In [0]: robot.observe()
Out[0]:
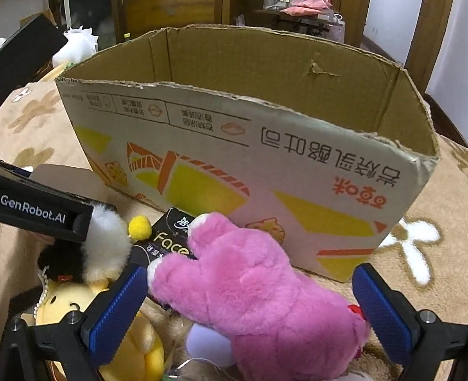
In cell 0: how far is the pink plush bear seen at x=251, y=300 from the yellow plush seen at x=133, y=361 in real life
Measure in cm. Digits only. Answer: 6.7
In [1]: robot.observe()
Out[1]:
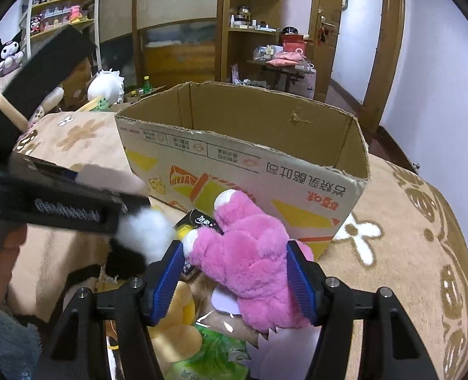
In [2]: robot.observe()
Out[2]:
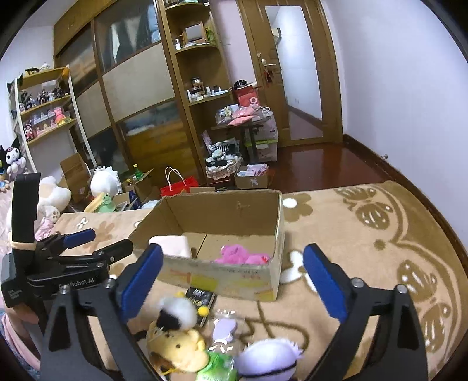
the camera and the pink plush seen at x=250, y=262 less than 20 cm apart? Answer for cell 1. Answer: Yes
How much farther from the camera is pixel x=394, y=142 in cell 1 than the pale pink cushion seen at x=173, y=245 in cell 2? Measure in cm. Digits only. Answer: 101.5
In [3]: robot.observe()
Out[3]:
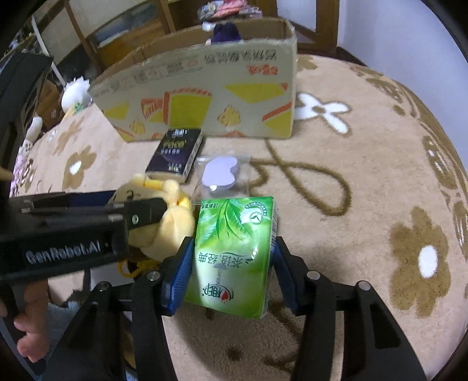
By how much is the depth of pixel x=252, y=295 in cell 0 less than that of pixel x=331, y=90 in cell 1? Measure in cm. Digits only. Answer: 152.1
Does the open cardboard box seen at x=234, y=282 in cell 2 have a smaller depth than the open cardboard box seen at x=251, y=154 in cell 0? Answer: No
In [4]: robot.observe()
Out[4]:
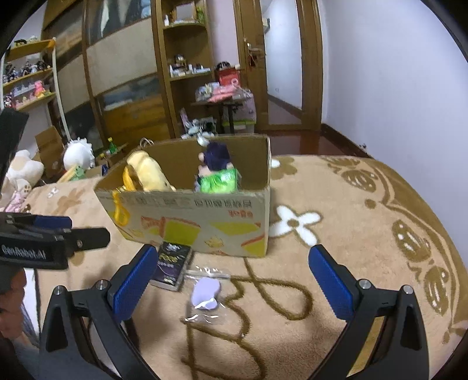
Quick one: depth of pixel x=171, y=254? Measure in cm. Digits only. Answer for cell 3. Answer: 11.8
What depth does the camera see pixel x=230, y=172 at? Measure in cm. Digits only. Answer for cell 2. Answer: 133.2
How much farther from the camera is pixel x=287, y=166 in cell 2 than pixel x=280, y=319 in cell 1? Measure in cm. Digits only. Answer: 149.9
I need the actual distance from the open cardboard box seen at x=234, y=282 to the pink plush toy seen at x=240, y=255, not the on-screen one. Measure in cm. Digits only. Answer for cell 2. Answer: 6.5
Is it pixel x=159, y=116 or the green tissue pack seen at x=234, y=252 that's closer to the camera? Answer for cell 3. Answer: green tissue pack seen at x=234, y=252
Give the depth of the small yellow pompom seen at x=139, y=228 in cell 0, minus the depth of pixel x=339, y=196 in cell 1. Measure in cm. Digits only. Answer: 2.5
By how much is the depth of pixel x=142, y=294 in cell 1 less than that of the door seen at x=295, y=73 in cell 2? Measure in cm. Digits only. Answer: 143.1
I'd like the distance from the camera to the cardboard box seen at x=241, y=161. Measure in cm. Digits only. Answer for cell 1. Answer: 13.6
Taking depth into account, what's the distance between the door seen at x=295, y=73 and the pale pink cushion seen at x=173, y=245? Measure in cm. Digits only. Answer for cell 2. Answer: 195.4
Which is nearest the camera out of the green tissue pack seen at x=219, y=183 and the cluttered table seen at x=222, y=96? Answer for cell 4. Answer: green tissue pack
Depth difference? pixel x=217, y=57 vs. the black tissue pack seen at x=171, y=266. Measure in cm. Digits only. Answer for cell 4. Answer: 118.5
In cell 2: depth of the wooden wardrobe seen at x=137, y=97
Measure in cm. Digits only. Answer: 114.0
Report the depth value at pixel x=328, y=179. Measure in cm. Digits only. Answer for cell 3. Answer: 15.2
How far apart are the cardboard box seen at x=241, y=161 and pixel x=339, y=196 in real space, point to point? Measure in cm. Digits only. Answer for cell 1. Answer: 7.2
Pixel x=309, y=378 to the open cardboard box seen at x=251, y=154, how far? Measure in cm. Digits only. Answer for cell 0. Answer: 10.2
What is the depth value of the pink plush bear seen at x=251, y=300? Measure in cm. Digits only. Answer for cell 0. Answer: 9.2
